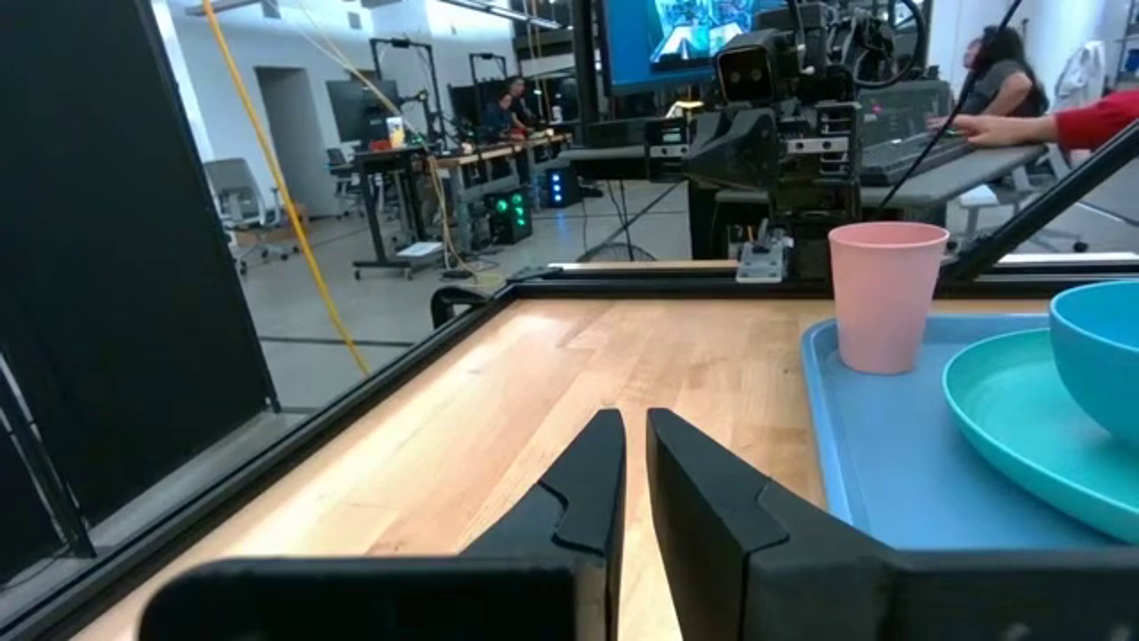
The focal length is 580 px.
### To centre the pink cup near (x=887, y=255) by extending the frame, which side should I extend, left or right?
right

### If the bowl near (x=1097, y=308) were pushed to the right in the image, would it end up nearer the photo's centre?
no

